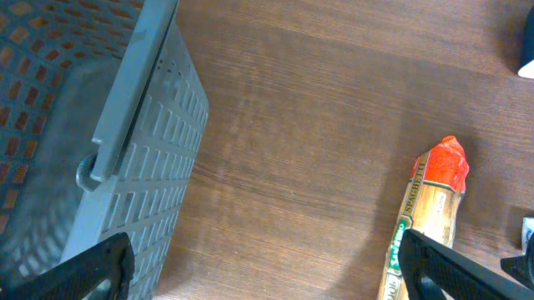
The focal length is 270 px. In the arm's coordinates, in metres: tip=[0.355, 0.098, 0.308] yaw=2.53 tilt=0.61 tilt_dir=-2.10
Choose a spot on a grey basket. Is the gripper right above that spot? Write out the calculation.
Grey basket: pixel (104, 113)
Spot straight below the gripper: (278, 204)
Offset right in the image: about -0.093 m
Offset up in the image: about 0.061 m
Image right, in the arm's axes = (cos(yaw), sin(yaw)) = (cos(2.53), sin(2.53)) = (-0.819, 0.574)
Image up, in the arm's axes = (-sin(yaw), cos(yaw)) = (-0.574, -0.819)
Move = offset right * image right + offset up * image up = -0.093 * (-0.819, 0.574) + 0.061 * (-0.574, -0.819) = (0.041, -0.103) m
Target = tip + move = (0.355, 0.098) + (0.041, -0.103) = (0.396, -0.005) m
Distance to move = sqrt(0.041^2 + (-0.103)^2) = 0.111 m
Lined up (within 0.02 m)? 0.111 >= 0.02, so no
